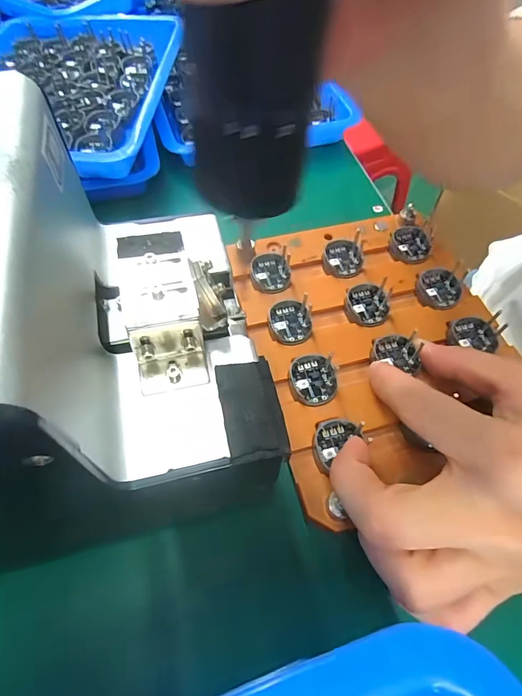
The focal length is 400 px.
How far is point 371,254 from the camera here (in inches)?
10.96

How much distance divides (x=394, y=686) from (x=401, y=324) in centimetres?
18.9

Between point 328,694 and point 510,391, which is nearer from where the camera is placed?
point 328,694

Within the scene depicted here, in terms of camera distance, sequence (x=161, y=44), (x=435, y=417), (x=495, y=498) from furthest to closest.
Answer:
1. (x=161, y=44)
2. (x=435, y=417)
3. (x=495, y=498)

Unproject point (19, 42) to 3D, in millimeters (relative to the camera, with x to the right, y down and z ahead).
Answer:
(-218, -276, 367)

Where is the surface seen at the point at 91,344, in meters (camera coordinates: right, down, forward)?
(-0.065, -0.001, 0.155)

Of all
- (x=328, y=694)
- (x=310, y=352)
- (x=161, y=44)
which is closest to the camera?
(x=328, y=694)

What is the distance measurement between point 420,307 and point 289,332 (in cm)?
8.8

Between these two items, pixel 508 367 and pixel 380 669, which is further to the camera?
pixel 508 367

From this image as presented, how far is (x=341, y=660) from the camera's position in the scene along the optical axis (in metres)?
0.103

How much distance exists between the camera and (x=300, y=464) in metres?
0.203

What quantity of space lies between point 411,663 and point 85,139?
13.29 inches

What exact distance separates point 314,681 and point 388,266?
23.2 centimetres

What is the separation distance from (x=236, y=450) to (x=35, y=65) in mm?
398

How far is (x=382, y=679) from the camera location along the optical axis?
0.097 meters

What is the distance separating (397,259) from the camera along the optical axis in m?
0.273

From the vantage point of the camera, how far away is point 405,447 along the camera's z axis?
20.5 centimetres

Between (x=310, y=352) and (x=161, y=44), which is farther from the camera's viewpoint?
(x=161, y=44)

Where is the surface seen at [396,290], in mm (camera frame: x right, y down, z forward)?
(88, -38, 261)

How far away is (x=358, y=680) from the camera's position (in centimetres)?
9.7

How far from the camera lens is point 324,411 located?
0.697 feet

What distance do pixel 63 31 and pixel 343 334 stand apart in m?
0.388

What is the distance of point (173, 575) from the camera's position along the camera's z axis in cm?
19.6
